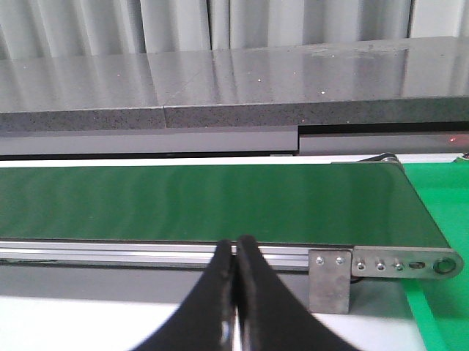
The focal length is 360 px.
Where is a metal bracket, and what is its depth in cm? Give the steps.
Pixel: (330, 281)
Edges: (308, 281), (349, 281)
Size in pixels = 349 - 308 = 41 px
True size ≈ 3.2 cm
Depth = focal length × true size / size in pixels = 360 × 3.2 / 41 = 28.1 cm
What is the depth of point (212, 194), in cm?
36.1
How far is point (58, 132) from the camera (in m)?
0.603
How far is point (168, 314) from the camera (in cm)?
31.5
